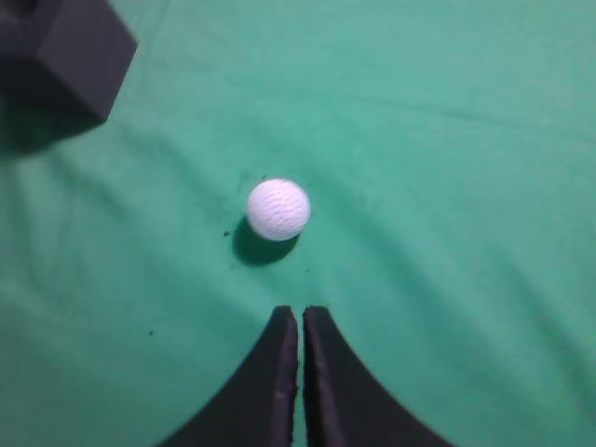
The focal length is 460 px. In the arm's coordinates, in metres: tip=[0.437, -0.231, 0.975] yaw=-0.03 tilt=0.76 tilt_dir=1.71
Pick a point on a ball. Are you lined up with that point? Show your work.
Ball: at (277, 208)
Going straight down, the gripper lands at: (334, 332)
Error right in the picture ≈ -0.030 m
Error up in the picture ≈ 0.072 m
Picture right, in the arm's axes = (cos(yaw), sin(yaw)) = (cos(-0.03), sin(-0.03)) = (1.000, -0.030)
Picture up, in the arm's axes = (-sin(yaw), cos(yaw)) = (0.030, 1.000)
Move = error right × picture right + error up × picture up = -0.030 × (1.000, -0.030) + 0.072 × (0.030, 1.000) = (-0.028, 0.073) m
New position = tip + move = (0.437, -0.231) + (-0.028, 0.073) = (0.409, -0.158) m
Distance to move = √((-0.028)² + 0.073²) = 0.078 m
Lined up (within 0.02 m)? 0.078 ≥ 0.02, so no
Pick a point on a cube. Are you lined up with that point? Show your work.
Cube: at (64, 55)
Going straight down, the gripper lands at: (334, 332)
Error right in the picture ≈ -0.157 m
Error up in the picture ≈ 0.166 m
Picture right, in the arm's axes = (cos(yaw), sin(yaw)) = (cos(-0.03), sin(-0.03)) = (1.000, -0.030)
Picture up, in the arm's axes = (-sin(yaw), cos(yaw)) = (0.030, 1.000)
Move = error right × picture right + error up × picture up = -0.157 × (1.000, -0.030) + 0.166 × (0.030, 1.000) = (-0.152, 0.171) m
New position = tip + move = (0.437, -0.231) + (-0.152, 0.171) = (0.285, -0.060) m
Distance to move = √((-0.152)² + 0.171²) = 0.229 m
Lined up (within 0.02 m)? 0.229 ≥ 0.02, so no
